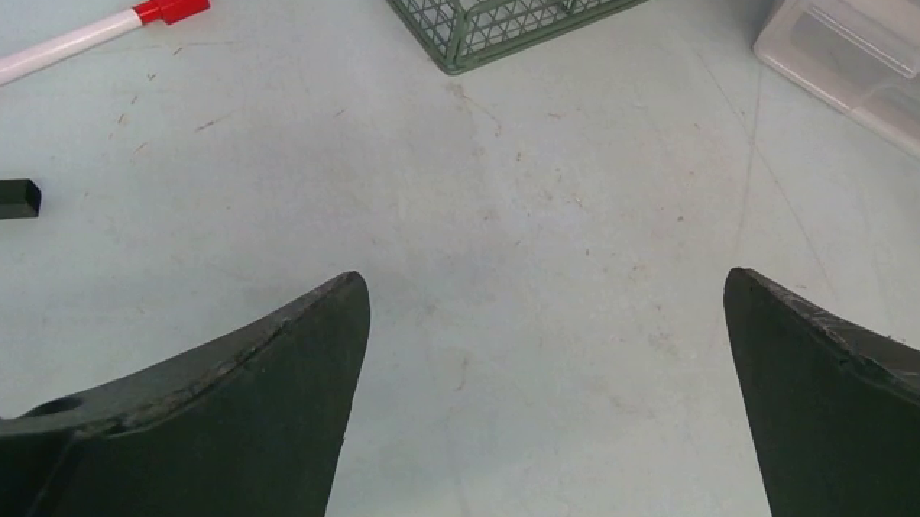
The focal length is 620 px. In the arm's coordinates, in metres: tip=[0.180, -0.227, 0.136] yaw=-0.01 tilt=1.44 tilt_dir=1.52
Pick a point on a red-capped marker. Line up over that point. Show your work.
Red-capped marker: at (178, 0)
Where the gripper would land: (455, 413)
Error right in the image ≈ -0.154 m
Error up in the image ≈ 0.186 m
Image right, in the arm's axes = (cos(yaw), sin(yaw)) = (cos(-0.01), sin(-0.01)) = (1.000, -0.010)
Image up, in the arm's axes = (-sin(yaw), cos(yaw)) = (0.010, 1.000)
Move = error right × image right + error up × image up = -0.154 × (1.000, -0.010) + 0.186 × (0.010, 1.000) = (-0.152, 0.188) m
New position = tip + move = (0.180, -0.227) + (-0.152, 0.188) = (0.028, -0.039) m
Length of the move = √((-0.152)² + 0.188²) = 0.242 m
Lined up already (within 0.02 m)? 0.242 ≥ 0.02, so no
